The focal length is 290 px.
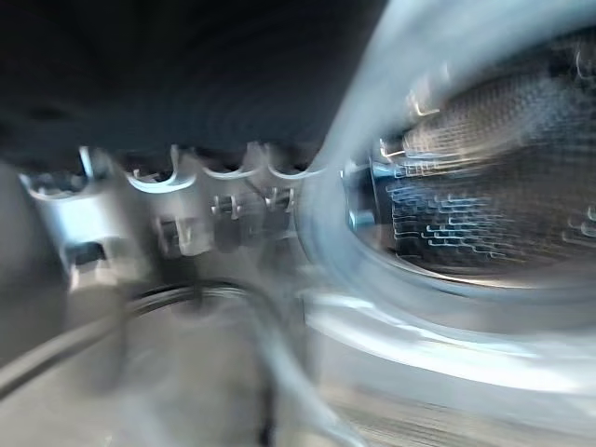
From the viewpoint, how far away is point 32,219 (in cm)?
8.9

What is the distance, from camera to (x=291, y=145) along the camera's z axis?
10.6 cm

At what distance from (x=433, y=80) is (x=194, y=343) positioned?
5.93 inches

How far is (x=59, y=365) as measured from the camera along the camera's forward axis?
0.096 m

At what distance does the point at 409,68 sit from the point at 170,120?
0.102m

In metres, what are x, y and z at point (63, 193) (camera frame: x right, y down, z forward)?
(-0.069, -0.014, 0.092)

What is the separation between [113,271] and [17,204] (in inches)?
1.37

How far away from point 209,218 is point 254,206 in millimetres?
18

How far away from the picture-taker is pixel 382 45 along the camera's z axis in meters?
0.109

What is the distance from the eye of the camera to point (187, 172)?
104 millimetres

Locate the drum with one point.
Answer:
(485, 196)

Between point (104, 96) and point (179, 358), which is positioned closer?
point (104, 96)

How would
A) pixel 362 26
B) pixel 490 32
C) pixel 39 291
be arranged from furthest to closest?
pixel 490 32
pixel 39 291
pixel 362 26

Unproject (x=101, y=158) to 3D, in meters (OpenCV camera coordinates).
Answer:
(-0.056, -0.025, 0.091)

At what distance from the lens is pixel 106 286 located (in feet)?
0.353

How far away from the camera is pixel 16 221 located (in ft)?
0.280

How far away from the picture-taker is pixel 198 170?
10.5 cm

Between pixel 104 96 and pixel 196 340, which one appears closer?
pixel 104 96
